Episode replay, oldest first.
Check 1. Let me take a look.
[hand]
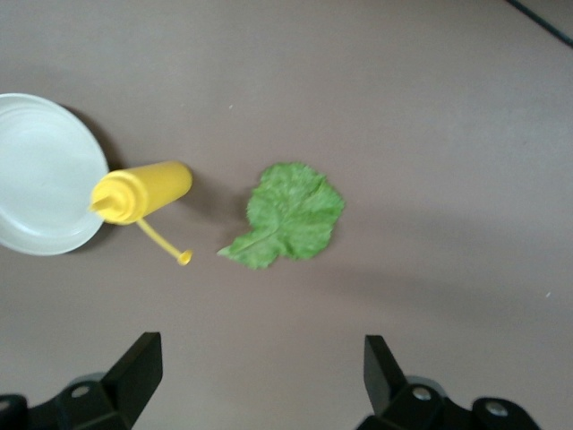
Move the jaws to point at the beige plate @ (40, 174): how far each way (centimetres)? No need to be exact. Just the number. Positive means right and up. [-30, 8]
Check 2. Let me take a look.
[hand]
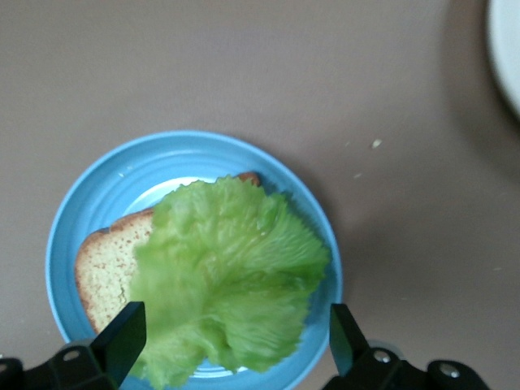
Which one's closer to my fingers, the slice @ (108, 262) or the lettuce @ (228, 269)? lettuce
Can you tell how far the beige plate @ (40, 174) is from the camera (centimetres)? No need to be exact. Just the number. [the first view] 44
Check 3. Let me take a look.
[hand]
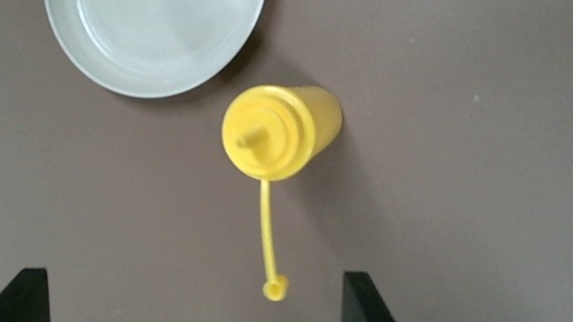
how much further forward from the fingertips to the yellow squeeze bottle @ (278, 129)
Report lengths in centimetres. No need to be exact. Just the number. 8
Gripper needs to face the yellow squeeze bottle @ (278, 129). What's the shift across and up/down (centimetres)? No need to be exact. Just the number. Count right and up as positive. [3, 4]
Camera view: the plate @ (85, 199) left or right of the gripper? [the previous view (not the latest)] left
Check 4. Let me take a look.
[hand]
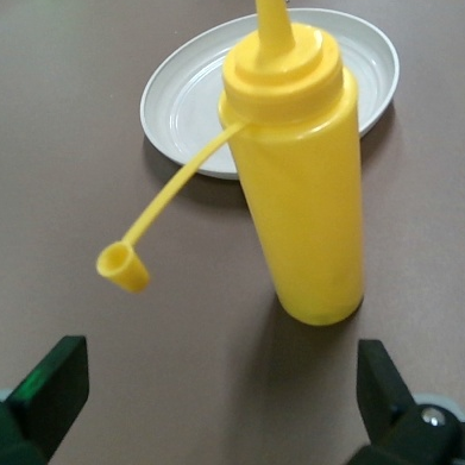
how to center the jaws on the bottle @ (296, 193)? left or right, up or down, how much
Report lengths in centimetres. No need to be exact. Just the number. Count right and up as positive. [2, 6]
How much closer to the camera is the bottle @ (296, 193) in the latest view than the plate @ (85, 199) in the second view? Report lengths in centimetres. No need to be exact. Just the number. 6
